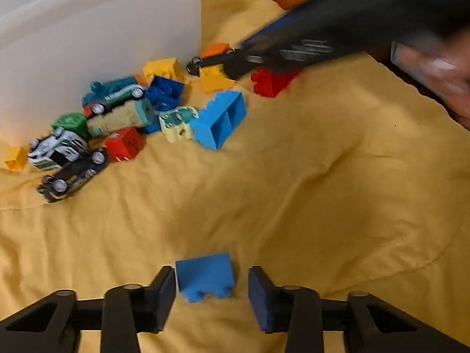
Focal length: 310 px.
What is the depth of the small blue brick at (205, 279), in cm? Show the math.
Real size ≈ 2.2 cm
Edges: (203, 257), (208, 295)
Size in pixels = √((208 - 203)² + (295 - 257)²) = 38 px
Distance = focal length · real size / size in pixels = 310 · 2.2 / 38 = 17.9 cm
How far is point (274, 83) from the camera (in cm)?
26.4
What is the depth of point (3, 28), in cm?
16.3
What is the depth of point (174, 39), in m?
0.286
